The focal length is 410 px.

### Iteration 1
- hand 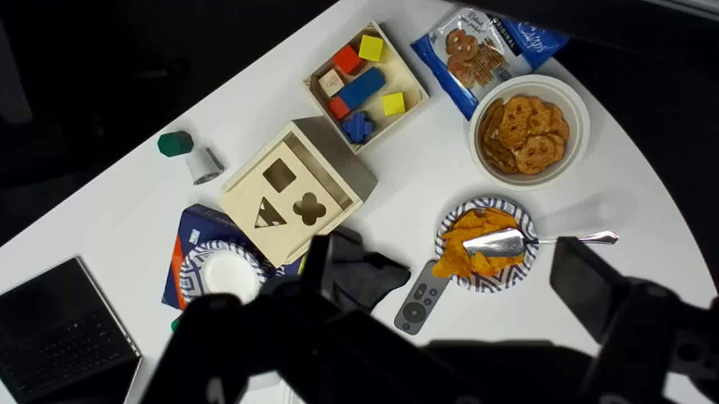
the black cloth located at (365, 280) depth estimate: 66 centimetres

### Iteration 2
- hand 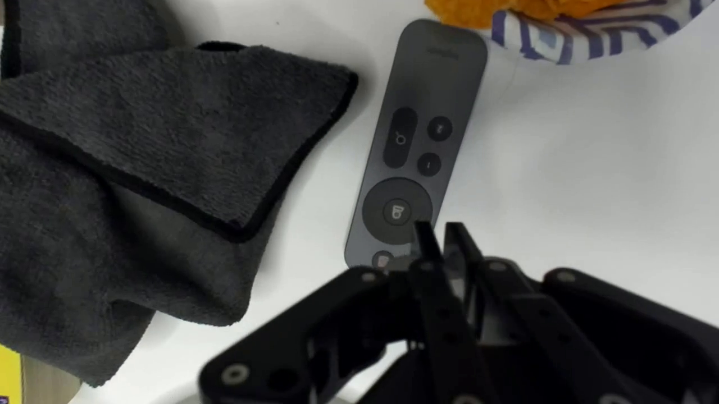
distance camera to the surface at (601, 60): 22 centimetres
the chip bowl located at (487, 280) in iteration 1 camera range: 64 centimetres

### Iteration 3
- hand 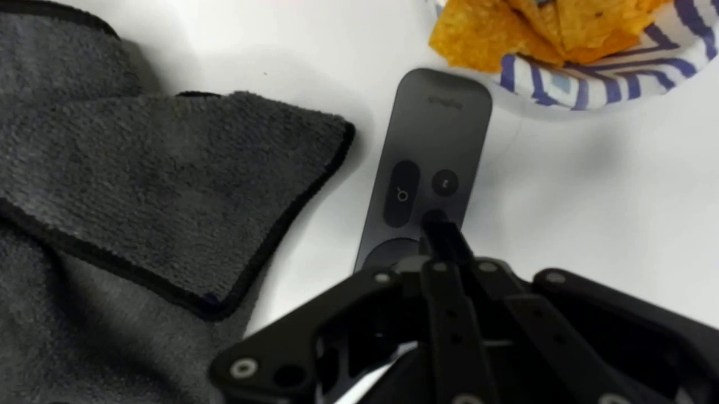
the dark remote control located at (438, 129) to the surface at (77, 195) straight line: 15 centimetres
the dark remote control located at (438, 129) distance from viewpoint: 20 centimetres
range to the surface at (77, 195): 14 centimetres

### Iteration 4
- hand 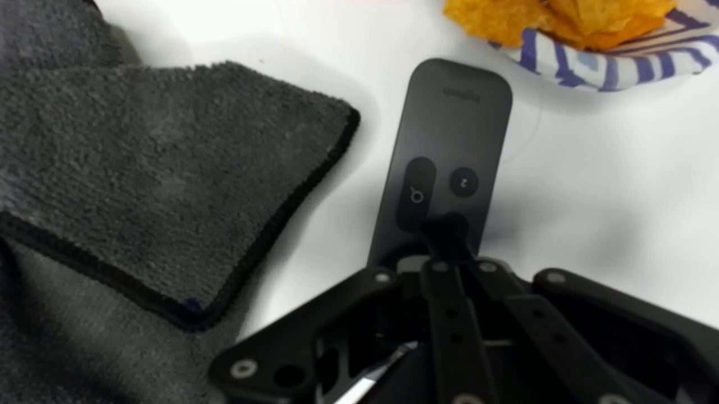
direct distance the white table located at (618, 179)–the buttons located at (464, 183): 7 centimetres
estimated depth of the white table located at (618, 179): 19 centimetres
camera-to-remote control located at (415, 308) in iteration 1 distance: 70 centimetres
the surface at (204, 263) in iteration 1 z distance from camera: 69 centimetres
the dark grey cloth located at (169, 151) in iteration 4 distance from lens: 14 centimetres
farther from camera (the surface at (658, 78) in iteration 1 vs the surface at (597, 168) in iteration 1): the surface at (658, 78) in iteration 1
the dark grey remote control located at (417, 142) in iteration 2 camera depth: 22 centimetres
